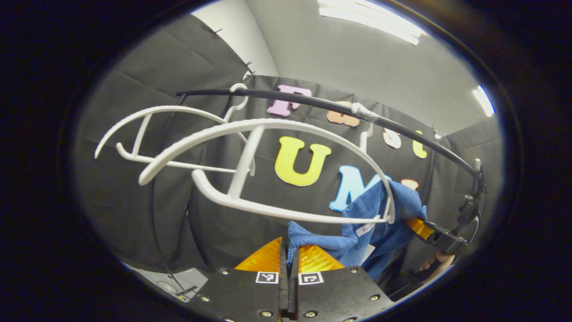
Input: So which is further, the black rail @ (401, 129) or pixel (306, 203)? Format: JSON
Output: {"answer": "pixel (306, 203)"}
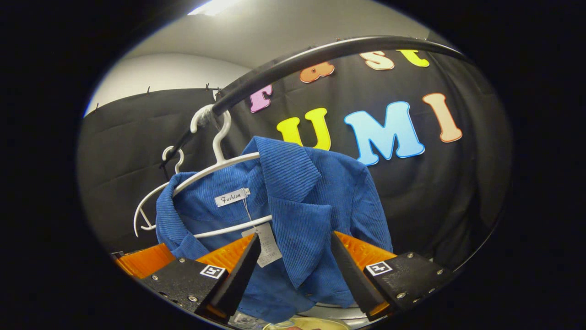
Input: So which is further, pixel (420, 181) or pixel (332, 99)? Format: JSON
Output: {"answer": "pixel (332, 99)"}
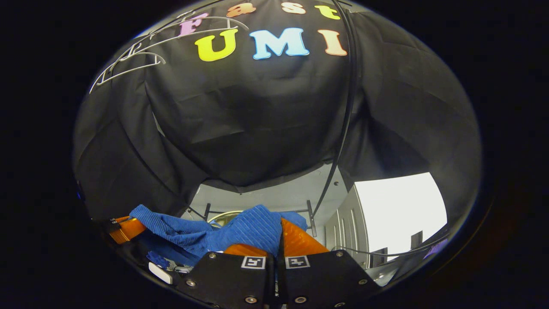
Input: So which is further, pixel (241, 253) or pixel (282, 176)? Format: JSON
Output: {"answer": "pixel (282, 176)"}
